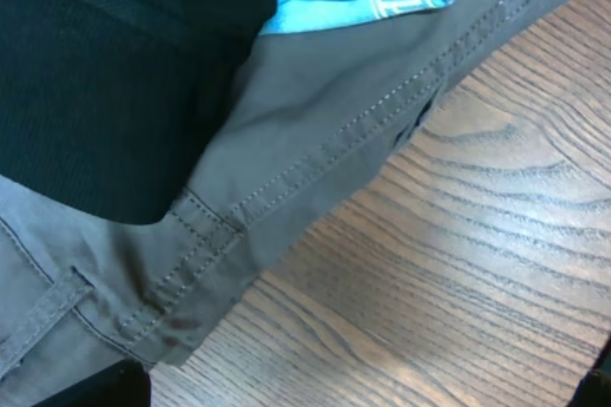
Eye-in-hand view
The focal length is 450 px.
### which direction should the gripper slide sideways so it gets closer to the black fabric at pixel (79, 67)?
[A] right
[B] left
[B] left

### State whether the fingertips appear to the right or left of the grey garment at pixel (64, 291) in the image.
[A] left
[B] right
[B] right

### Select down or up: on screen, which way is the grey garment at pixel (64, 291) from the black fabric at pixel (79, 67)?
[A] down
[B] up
[A] down

